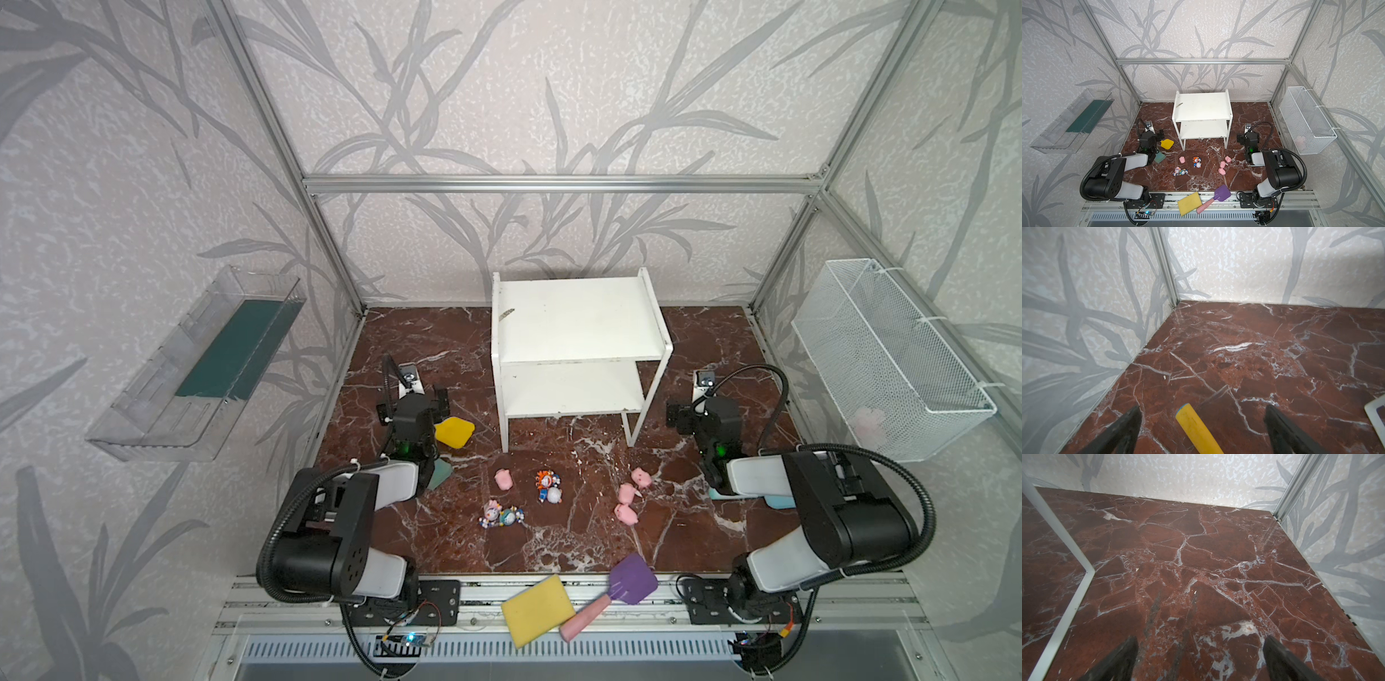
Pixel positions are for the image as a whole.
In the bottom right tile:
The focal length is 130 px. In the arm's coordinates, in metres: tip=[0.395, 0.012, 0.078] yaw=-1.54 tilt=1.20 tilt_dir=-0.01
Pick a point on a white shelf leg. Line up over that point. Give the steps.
White shelf leg: at (1079, 596)
Where the gripper would land: (1191, 658)
Gap right in the picture: about -0.153 m
Gap up in the picture: about 0.064 m
Picture right, in the arm's axes = (cos(yaw), sin(yaw)) = (cos(-1.54), sin(-1.54)) = (0.031, -1.000)
Picture up, in the arm's axes = (-sin(yaw), cos(yaw)) = (1.000, 0.031)
Move = gap right * picture right + gap up * picture up = -0.153 * (0.031, -1.000) + 0.064 * (1.000, 0.031) = (0.059, 0.155) m
New position = tip + move = (0.395, 0.012) + (0.059, 0.155) = (0.454, 0.167) m
Length of the move = sqrt(0.059^2 + 0.155^2) = 0.166 m
Lined up already (within 0.02 m)? 0.166 >= 0.02, so no
